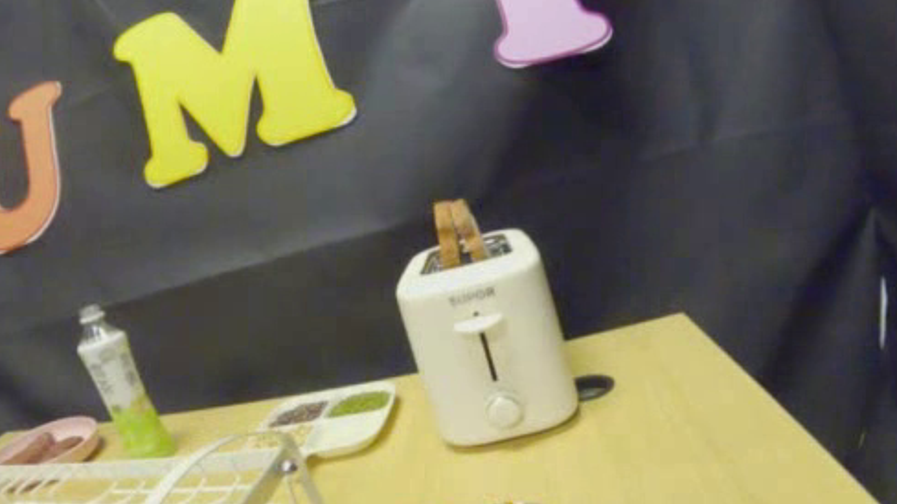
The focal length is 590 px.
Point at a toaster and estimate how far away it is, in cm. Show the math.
Location: (482, 320)
Edge pixels: (417, 358), (557, 319)
Apparent size = √((557 − 417)² + (358 − 319)²) = 145 px
Physical size ≈ 11.4 cm
Depth = focal length × physical size / apparent size = 590 × 11.4 / 145 = 46.4 cm
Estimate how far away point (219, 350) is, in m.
0.767
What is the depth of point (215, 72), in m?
0.692
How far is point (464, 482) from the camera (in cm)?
41.5
